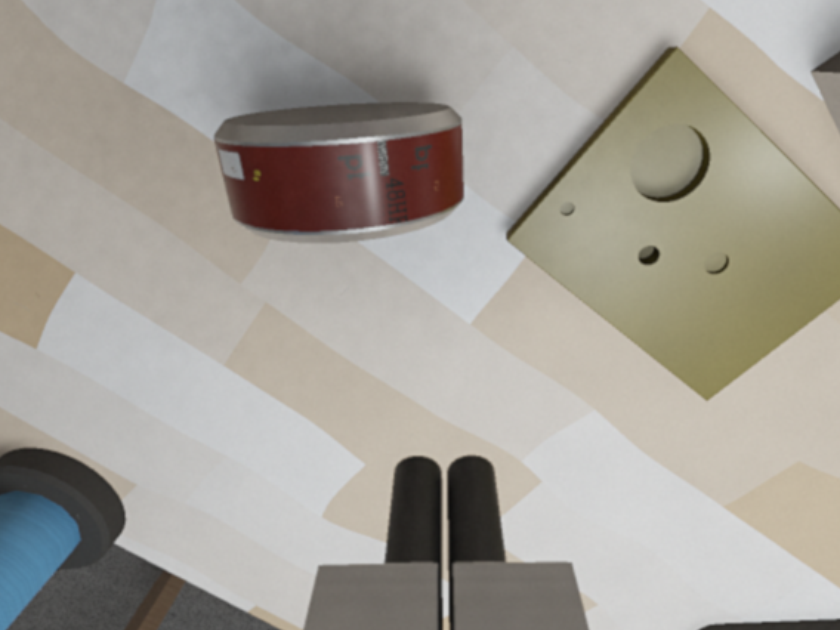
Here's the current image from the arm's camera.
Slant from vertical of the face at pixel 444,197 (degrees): 29 deg
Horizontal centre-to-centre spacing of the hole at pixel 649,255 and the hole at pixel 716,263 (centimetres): 2.9 cm
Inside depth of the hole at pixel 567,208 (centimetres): 0.3 cm
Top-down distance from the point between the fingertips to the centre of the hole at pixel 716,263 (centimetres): 10.9 cm
